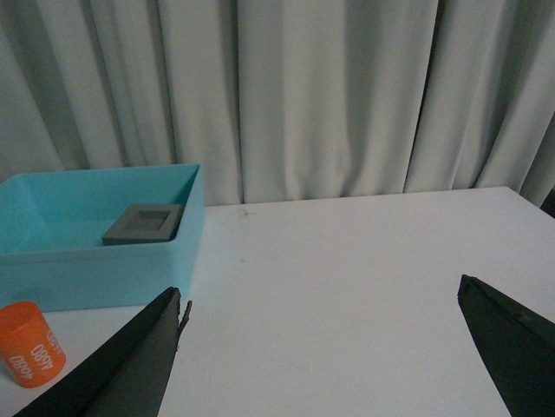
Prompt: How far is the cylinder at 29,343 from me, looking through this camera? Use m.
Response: roughly 0.339 m

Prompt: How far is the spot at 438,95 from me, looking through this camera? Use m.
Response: roughly 0.580 m

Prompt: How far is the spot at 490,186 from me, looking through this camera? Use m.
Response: roughly 0.718 m

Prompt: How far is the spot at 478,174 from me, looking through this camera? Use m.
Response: roughly 0.712 m

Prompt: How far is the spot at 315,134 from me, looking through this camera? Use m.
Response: roughly 0.629 m

